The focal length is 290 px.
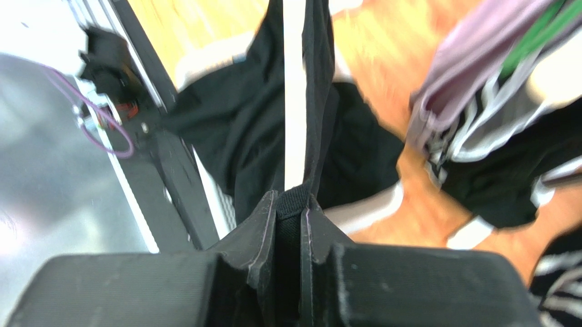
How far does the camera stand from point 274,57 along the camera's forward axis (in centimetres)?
44.5

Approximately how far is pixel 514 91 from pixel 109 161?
0.597 meters

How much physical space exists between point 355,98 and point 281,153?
156 mm

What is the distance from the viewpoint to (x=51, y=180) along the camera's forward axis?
0.531 meters

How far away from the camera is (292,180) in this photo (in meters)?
0.117

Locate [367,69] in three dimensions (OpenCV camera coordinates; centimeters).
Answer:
(16.1, -18.8, 58.9)

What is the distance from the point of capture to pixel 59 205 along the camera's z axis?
1.700 feet

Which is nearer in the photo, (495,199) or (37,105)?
(495,199)

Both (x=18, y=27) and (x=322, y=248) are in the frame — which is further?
(x=18, y=27)

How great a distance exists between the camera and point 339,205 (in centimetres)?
47.2

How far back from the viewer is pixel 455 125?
0.307 meters

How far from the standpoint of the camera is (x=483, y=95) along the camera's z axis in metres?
0.263

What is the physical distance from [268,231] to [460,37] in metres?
0.527

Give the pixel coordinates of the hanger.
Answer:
(293, 102)

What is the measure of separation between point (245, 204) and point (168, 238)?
186 mm

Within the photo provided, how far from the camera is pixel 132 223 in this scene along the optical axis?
1.663ft

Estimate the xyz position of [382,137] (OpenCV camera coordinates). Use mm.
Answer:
(136, -35, 419)

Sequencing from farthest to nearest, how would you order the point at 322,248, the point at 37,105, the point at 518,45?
the point at 37,105 → the point at 518,45 → the point at 322,248
